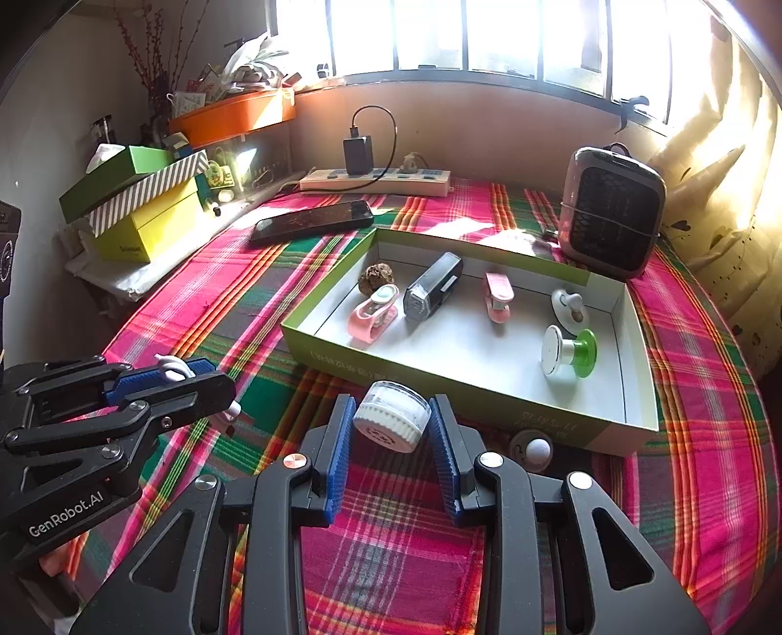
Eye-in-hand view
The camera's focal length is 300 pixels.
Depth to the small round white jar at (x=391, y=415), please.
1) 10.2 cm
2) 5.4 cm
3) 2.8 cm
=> 1
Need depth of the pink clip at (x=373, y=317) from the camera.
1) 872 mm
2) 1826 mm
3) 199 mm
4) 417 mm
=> 3
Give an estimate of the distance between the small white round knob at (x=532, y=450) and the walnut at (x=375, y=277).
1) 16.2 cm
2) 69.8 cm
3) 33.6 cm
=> 1
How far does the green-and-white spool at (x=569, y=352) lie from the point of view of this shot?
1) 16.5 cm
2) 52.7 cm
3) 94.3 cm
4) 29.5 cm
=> 1
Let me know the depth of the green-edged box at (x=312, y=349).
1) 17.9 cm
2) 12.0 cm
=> 1
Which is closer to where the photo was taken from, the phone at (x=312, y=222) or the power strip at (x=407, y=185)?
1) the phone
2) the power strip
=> 1
